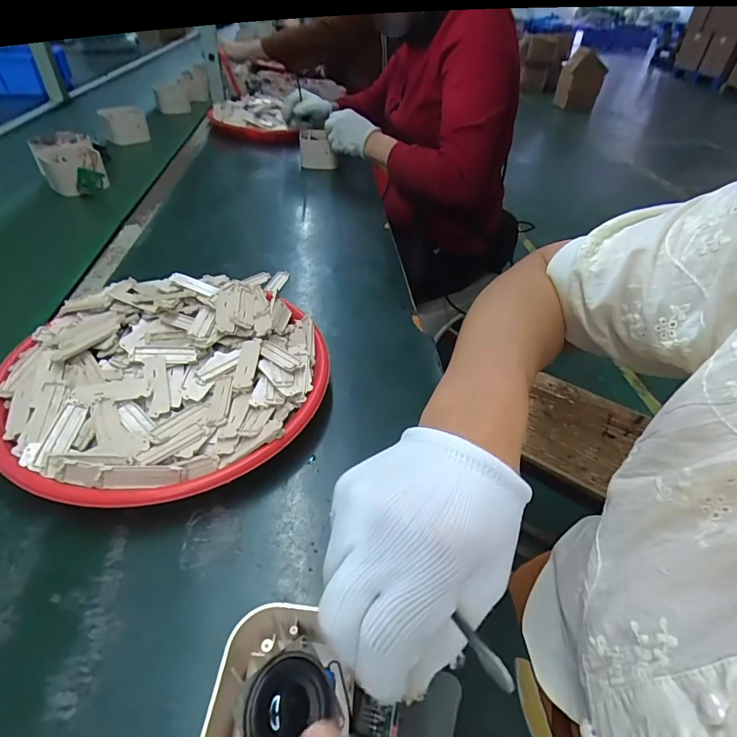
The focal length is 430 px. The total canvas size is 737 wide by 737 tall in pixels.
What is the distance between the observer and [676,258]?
0.251 m

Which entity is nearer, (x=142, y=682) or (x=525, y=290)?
(x=142, y=682)

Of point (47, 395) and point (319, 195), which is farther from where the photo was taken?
point (319, 195)

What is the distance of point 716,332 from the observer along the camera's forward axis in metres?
0.237

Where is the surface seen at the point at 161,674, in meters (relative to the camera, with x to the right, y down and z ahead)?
(-0.125, 0.185, 0.259)

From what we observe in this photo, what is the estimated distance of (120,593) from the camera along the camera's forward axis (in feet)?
0.949

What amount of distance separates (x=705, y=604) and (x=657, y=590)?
0.067 feet

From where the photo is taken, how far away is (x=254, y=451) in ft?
1.135

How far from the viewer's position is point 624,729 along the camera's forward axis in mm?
202

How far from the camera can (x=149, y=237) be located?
65.1cm

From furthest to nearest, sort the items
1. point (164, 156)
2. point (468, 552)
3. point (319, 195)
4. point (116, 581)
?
1. point (164, 156)
2. point (319, 195)
3. point (116, 581)
4. point (468, 552)

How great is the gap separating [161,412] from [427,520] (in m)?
0.285

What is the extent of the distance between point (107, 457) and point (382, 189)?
789mm

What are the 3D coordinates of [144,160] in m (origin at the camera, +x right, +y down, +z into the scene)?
(-0.525, -0.487, 1.004)

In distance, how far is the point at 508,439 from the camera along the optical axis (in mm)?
221

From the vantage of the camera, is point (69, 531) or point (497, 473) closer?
point (497, 473)

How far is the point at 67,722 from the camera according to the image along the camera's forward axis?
0.783 feet

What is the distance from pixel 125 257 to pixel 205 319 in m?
0.275

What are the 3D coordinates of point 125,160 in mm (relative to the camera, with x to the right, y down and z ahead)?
(-534, -457, 940)

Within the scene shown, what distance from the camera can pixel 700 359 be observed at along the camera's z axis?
9.81 inches

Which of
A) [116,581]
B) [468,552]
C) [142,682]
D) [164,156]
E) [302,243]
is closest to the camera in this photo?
[468,552]

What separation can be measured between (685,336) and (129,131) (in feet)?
3.797

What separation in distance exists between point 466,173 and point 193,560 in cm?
84.1
